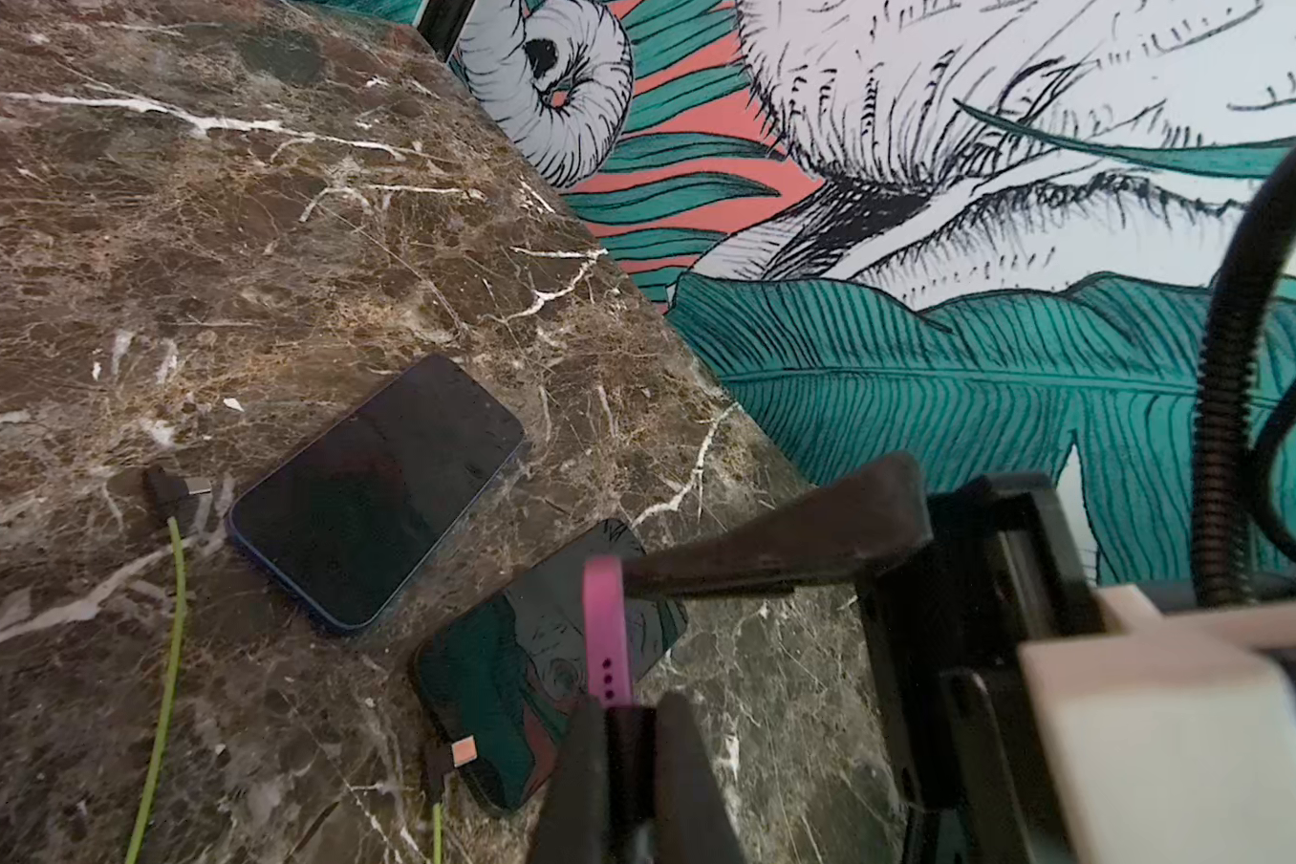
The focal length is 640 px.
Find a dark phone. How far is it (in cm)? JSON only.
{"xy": [356, 507], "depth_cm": 28.4}
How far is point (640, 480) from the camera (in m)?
0.423
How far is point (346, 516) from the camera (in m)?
0.279
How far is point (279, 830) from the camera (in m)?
0.208
